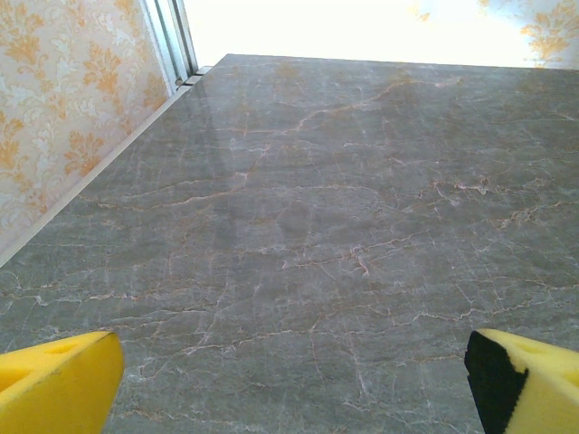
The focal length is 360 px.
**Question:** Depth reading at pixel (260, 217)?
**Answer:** about 246 mm

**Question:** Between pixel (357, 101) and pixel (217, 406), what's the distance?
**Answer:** about 296 mm

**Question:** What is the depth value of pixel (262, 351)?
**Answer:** about 178 mm

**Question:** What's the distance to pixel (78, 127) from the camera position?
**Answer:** about 363 mm

